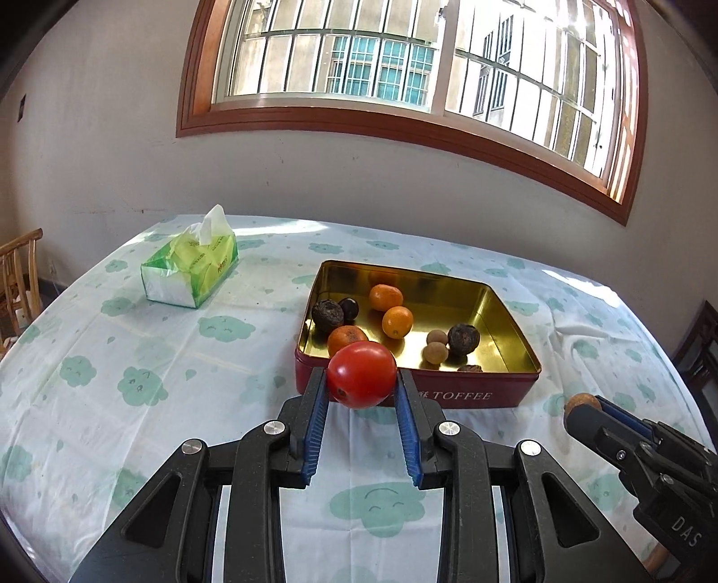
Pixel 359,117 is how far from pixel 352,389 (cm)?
68.2
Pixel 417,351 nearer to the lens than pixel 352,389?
no
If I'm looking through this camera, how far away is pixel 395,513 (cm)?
15.2
